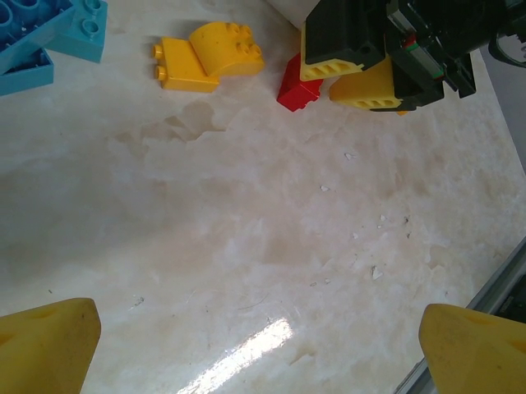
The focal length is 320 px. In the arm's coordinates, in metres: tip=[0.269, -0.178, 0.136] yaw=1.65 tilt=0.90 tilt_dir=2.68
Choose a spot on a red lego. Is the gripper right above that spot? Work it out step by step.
Red lego: at (297, 93)
Going straight down, the gripper lands at: (146, 303)
Offset right in the picture ≈ 0.099 m
Offset up in the picture ≈ 0.166 m
Picture right, in the arm's axes = (cos(yaw), sin(yaw)) = (cos(1.65), sin(1.65)) = (-0.079, 0.997)
Picture up, in the arm's axes = (-sin(yaw), cos(yaw)) = (-0.997, -0.079)
Move = offset right × picture right + offset up × picture up = 0.099 × (-0.079, 0.997) + 0.166 × (-0.997, -0.079) = (-0.173, 0.086) m
Target = tip + move = (0.269, -0.178) + (-0.173, 0.086) = (0.096, -0.092) m
Distance to move = √((-0.173)² + 0.086²) = 0.193 m
Lined up (within 0.02 m)? 0.193 ≥ 0.02, so no
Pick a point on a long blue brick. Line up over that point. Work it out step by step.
Long blue brick: at (29, 22)
Going straight down, the gripper lands at: (146, 303)
Offset right in the picture ≈ -0.079 m
Offset up in the picture ≈ 0.128 m
Picture right, in the arm's axes = (cos(yaw), sin(yaw)) = (cos(1.65), sin(1.65)) = (-0.079, 0.997)
Picture up, in the arm's axes = (-sin(yaw), cos(yaw)) = (-0.997, -0.079)
Move = offset right × picture right + offset up × picture up = -0.079 × (-0.079, 0.997) + 0.128 × (-0.997, -0.079) = (-0.121, -0.089) m
Target = tip + move = (0.269, -0.178) + (-0.121, -0.089) = (0.148, -0.267) m
Distance to move = √((-0.121)² + (-0.089)²) = 0.150 m
Lined up to begin with (within 0.02 m)? 0.150 ≥ 0.02, so no
